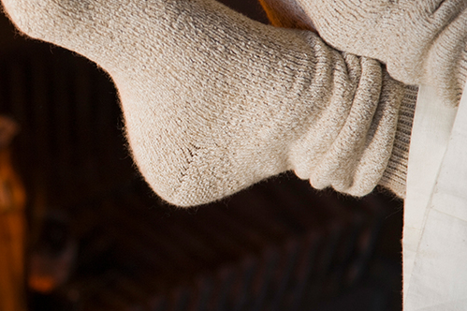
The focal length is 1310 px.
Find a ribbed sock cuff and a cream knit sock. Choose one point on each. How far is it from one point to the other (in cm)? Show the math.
Ribbed sock cuff: at (401, 145), depth ≈ 86.3 cm
Cream knit sock: at (194, 63), depth ≈ 85.7 cm
Gap in the image plane ≈ 14.7 cm
Depth gap = 86.3 − 85.7 = 0.6 cm
Total distance = √(gap in the image plane² + depth gap²) = √(14.7² + 0.6²) = 14.7 cm
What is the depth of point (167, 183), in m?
0.919
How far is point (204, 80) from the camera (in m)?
0.861
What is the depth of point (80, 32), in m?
0.862
